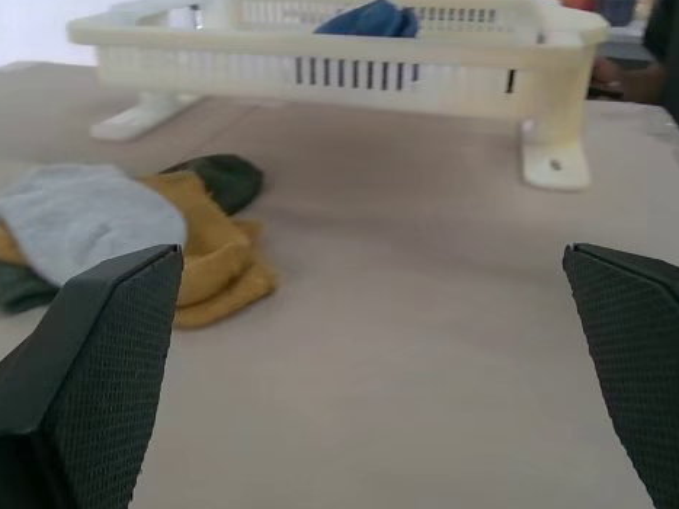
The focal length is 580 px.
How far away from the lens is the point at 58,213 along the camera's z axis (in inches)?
12.79

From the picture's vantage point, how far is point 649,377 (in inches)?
3.11

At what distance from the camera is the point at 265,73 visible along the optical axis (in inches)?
16.53

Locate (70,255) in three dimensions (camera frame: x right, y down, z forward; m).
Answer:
(-0.139, 0.000, 0.291)

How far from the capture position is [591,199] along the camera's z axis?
16.20 inches

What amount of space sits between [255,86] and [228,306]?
0.695 feet

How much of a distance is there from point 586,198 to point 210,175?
0.281 m

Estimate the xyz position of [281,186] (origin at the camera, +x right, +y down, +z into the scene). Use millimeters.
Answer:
(-44, -53, 441)

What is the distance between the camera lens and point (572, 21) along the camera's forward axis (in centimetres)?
42.2

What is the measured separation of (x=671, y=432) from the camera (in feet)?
0.244

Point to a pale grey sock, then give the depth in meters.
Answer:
(83, 218), 0.307 meters

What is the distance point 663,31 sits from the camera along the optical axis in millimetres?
931

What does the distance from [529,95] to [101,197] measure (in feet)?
0.935

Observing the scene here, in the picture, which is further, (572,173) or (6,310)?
(572,173)

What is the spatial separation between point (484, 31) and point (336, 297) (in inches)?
15.25

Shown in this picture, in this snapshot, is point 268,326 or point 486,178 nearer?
point 268,326

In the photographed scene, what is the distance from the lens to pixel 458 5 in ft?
1.808

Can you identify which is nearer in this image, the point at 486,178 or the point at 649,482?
the point at 649,482
